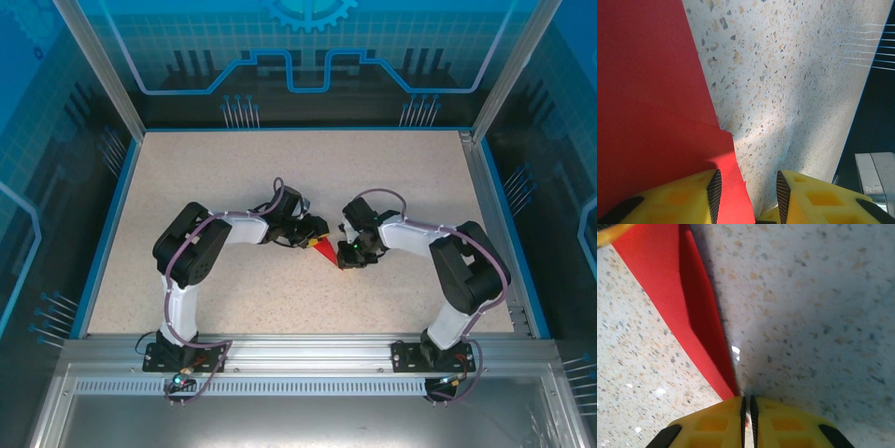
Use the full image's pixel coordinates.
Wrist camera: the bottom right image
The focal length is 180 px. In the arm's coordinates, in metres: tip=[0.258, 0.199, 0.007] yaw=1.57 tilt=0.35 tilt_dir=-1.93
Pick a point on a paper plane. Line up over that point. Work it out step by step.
Paper plane: at (666, 280)
Where the gripper would land: (749, 405)
Error right in the picture ≈ -0.039 m
Error up in the picture ≈ 0.061 m
Picture right, in the arm's axes = (cos(yaw), sin(yaw)) = (cos(1.57), sin(1.57)) = (0.001, 1.000)
Picture up, in the arm's axes = (-sin(yaw), cos(yaw)) = (-1.000, 0.001)
Move = error right * picture right + error up * picture up = -0.039 * (0.001, 1.000) + 0.061 * (-1.000, 0.001) = (-0.061, -0.039) m
Target = tip + move = (0.258, 0.199) + (-0.061, -0.039) = (0.197, 0.160) m
Length of the move = sqrt((-0.061)^2 + (-0.039)^2) = 0.072 m
Lined up already (within 0.02 m)? 0.072 >= 0.02, so no
